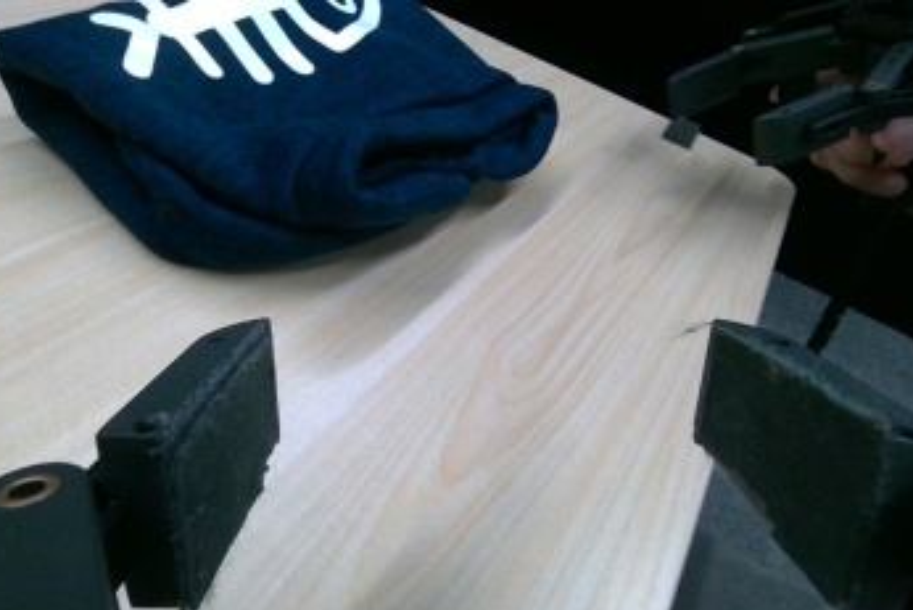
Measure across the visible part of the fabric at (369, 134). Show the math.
Physical span ≈ 22.0 cm
Endpoints: (35, 134), (552, 134)
Span in the image = 552 − 35 = 517 px
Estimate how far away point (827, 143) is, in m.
0.248
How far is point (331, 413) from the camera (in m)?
0.175
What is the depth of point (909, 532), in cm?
6.5
